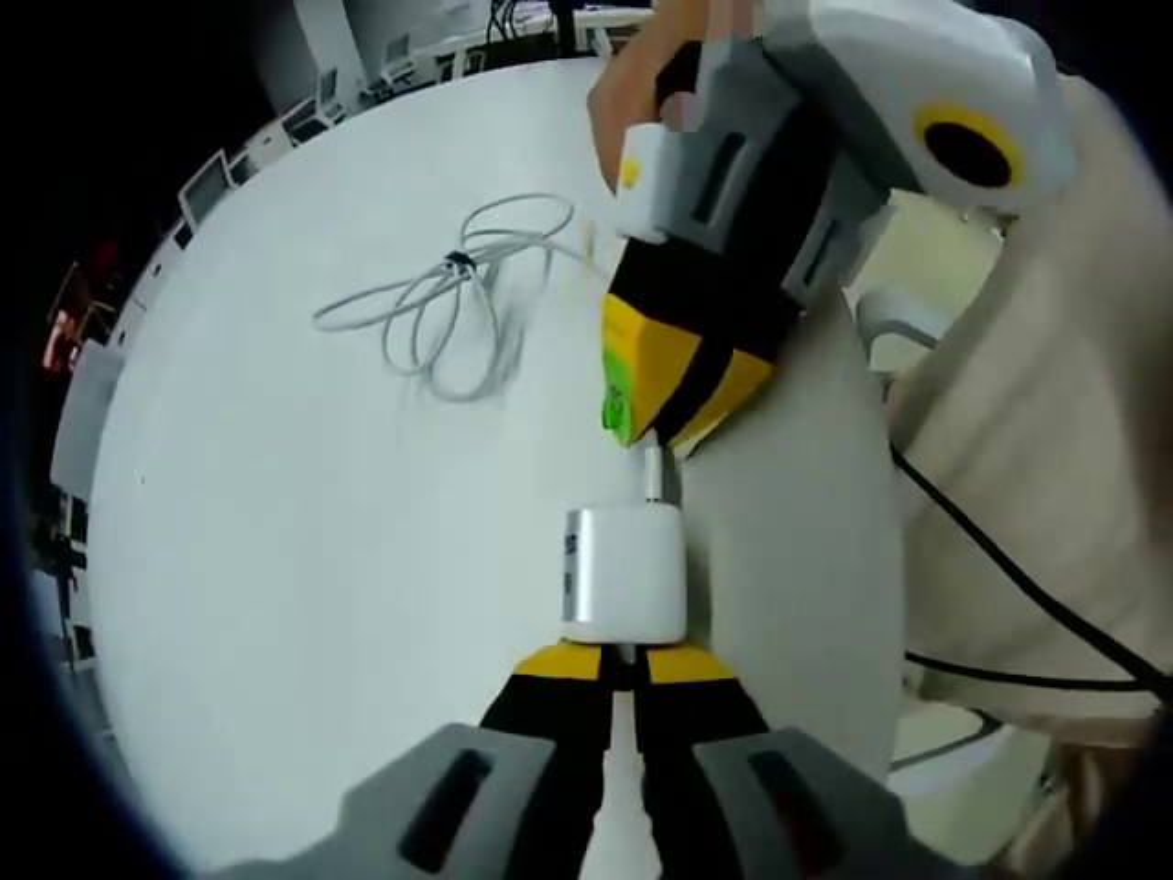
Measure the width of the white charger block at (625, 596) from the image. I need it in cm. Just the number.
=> 3.3
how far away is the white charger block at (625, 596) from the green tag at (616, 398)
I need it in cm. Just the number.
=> 6.4
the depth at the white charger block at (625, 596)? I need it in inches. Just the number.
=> 3.9
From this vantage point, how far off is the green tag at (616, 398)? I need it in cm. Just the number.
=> 12.9
